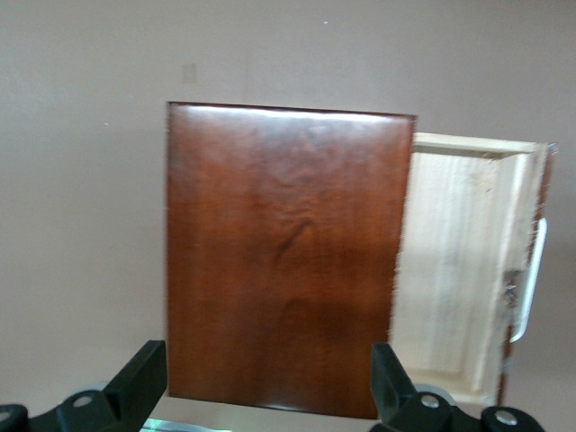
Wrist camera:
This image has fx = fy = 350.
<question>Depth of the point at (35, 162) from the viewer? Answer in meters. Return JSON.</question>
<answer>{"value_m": 0.608}</answer>
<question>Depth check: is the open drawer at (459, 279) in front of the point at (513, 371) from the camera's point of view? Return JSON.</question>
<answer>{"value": true}</answer>
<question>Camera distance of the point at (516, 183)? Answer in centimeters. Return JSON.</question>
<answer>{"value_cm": 40.2}</answer>
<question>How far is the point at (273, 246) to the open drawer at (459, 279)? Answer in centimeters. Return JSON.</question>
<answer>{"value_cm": 25.8}</answer>
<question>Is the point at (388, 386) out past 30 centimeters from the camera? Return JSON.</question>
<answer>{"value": false}</answer>
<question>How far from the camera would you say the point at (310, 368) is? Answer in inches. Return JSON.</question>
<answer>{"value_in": 15.6}</answer>
